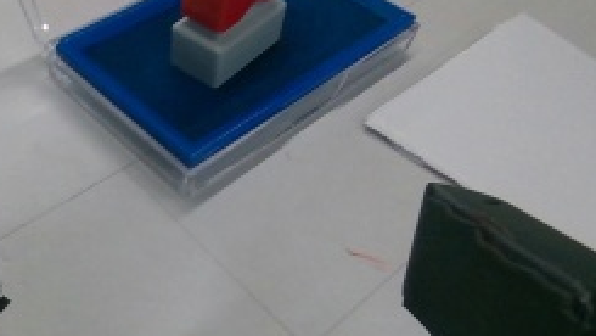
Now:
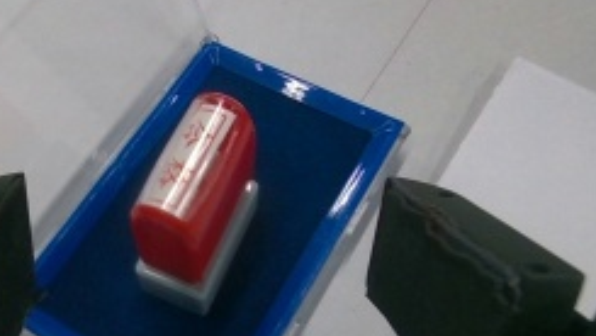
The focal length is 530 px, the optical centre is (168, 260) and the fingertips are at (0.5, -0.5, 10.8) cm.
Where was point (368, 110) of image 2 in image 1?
[390, 6]
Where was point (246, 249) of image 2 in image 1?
[262, 59]
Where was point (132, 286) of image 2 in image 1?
[164, 61]
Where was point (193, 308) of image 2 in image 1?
[208, 77]
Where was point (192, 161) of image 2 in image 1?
out of view
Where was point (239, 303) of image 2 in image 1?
[245, 88]
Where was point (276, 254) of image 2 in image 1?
[285, 67]
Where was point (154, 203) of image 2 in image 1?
out of view
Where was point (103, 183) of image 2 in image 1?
out of view
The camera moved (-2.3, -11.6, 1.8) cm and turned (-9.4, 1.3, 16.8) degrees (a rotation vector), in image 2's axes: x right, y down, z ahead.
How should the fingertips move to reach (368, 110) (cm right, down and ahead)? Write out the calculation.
In image 1: (390, 6)
Lens distortion: small
Without the rotation = (390, 6) rotated by (9.4, -1.3, -16.8) degrees = (295, -167)
Disparity in y = -167 − 110 = -277 px
Pixels from centre = -167 − 260 = -427 px
Depth = (focal length × move down − pixels from centre × move ahead) ÷ disparity = (530 × (-11.6) − (-427) × 1.8) ÷ (-277) = (-6148 − (-768.6)) ÷ (-277) = -5379.4 ÷ (-277) = 19.4 cm
Right of the camera = (x − centre x) × depth ÷ focal length = (368 − 168) × 19.4 ÷ 530 = 7.3 cm
Down from the camera = (y − centre y) × depth ÷ focal length = (110 − 260) × 19.4 ÷ 530 = -5.5 cm
Offset = (right, down, depth) − fingertips = (7.3, -5.5, 19.4) − (0.5, -0.5, 10.8) = (6.8, -5.0, 8.6) cm
Is that point where the fingertips would close? no
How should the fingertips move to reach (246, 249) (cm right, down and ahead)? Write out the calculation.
In image 1: (262, 59)
Lens distortion: small
Without the rotation = (262, 59) rotated by (9.4, -1.3, -16.8) degrees = (177, -65)
Disparity in y = -65 − 249 = -314 px
Pixels from centre = -65 − 260 = -325 px
Depth = (focal length × move down − pixels from centre × move ahead) ÷ disparity = (530 × (-11.6) − (-325) × 1.8) ÷ (-314) = (-6148 − (-585)) ÷ (-314) = -5563 ÷ (-314) = 17.7 cm
Right of the camera = (x − centre x) × depth ÷ focal length = (246 − 168) × 17.7 ÷ 530 = 2.6 cm
Down from the camera = (y − centre y) × depth ÷ focal length = (249 − 260) × 17.7 ÷ 530 = -0.4 cm
Offset = (right, down, depth) − fingertips = (2.6, -0.4, 17.7) − (0.5, -0.5, 10.8) = (2.1, 0.1, 6.9) cm
Is that point where the fingertips would close? no
